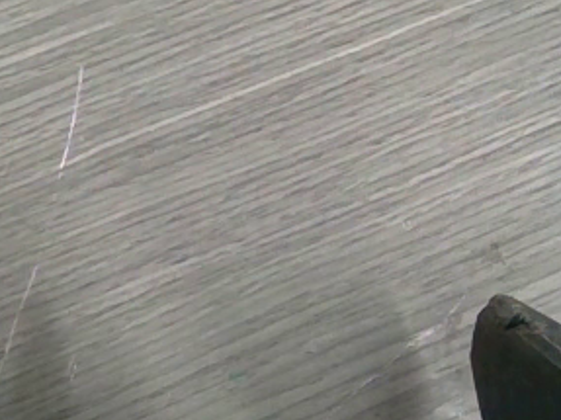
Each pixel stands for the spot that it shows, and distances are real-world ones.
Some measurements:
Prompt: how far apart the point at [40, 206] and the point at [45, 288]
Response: 20 mm

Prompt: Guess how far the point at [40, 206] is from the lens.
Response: 194 mm

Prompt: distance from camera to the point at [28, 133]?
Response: 200 mm

